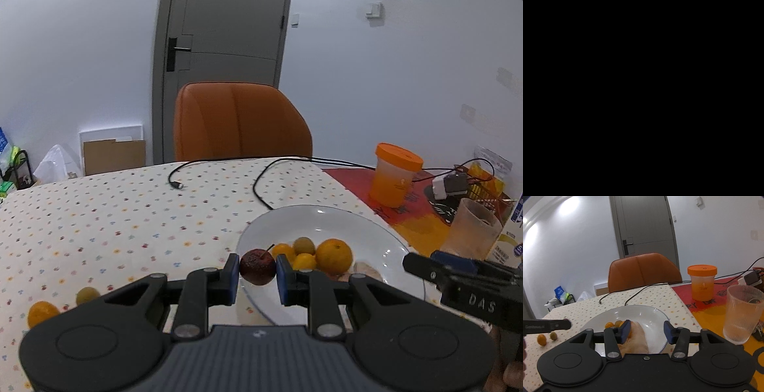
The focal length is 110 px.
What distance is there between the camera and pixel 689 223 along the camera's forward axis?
3.305 ft

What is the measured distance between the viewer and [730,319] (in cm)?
16.0

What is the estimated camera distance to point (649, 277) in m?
0.725

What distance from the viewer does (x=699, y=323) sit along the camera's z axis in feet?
0.811

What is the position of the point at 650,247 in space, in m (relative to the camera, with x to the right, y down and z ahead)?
(0.059, -0.720, 1.573)

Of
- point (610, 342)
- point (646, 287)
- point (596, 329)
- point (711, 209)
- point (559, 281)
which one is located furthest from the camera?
point (559, 281)

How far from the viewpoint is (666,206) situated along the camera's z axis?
133.2 centimetres

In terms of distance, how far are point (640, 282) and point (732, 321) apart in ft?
1.972

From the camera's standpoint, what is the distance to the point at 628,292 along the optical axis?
0.516 meters

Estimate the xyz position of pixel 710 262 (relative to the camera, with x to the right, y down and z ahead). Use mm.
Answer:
(583, -303, 887)

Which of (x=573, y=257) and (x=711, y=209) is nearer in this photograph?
(x=711, y=209)

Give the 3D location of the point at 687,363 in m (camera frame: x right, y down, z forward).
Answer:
(0.022, 0.036, 0.050)

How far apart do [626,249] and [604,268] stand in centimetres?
45.0

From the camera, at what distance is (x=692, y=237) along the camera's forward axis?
3.504ft

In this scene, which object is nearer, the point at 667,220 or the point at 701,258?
the point at 701,258

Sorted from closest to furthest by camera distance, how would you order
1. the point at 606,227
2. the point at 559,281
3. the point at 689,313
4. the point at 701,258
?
the point at 689,313 → the point at 701,258 → the point at 606,227 → the point at 559,281

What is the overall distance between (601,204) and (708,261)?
172.9 cm

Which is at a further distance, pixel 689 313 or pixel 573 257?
pixel 573 257

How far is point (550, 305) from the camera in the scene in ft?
4.898

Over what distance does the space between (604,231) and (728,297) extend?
1763 mm

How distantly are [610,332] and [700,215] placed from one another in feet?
3.760

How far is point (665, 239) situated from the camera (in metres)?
1.540

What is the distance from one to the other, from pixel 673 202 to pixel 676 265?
1010 millimetres
